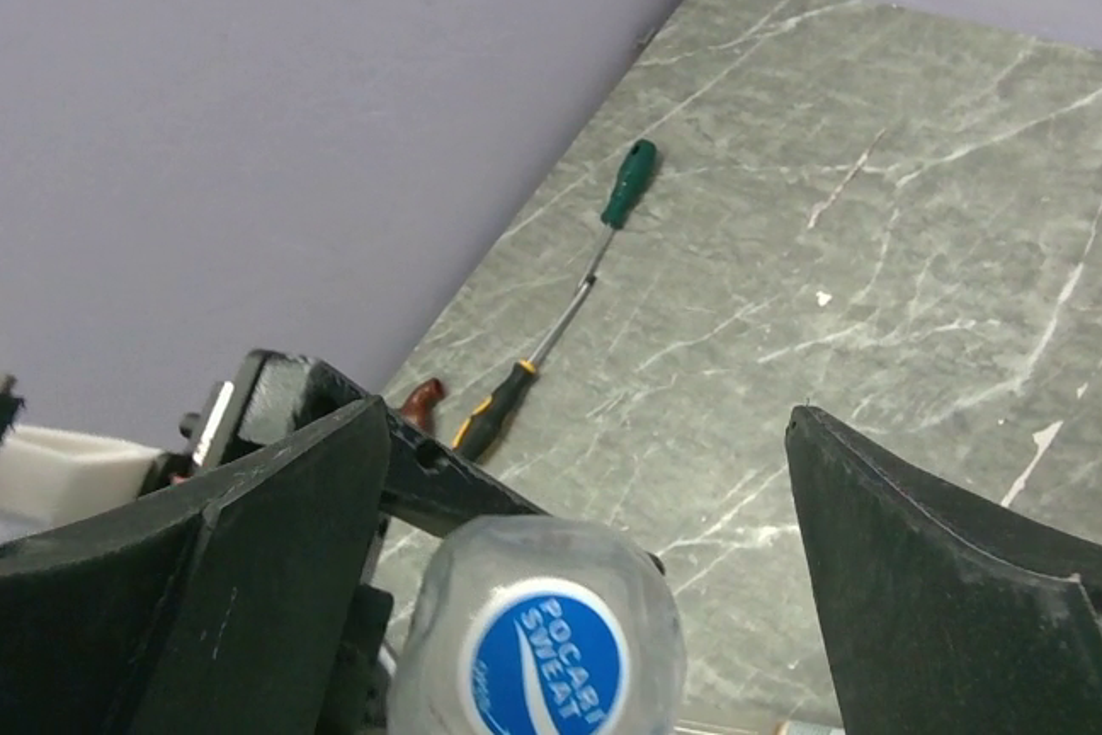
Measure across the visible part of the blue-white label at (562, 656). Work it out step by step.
Actual span ≈ 2.7 cm
Edges: (463, 656), (628, 656)
Span in the image = 628 − 463 = 165 px
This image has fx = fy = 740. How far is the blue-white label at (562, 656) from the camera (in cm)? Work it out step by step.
Distance = focal length × actual span / span in the image = 740 × 2.7 / 165 = 12.1 cm
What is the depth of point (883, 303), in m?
0.545
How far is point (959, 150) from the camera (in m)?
0.567
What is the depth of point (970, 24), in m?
0.610
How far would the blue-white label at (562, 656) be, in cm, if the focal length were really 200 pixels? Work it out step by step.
Distance = focal length × actual span / span in the image = 200 × 2.7 / 165 = 3.3 cm
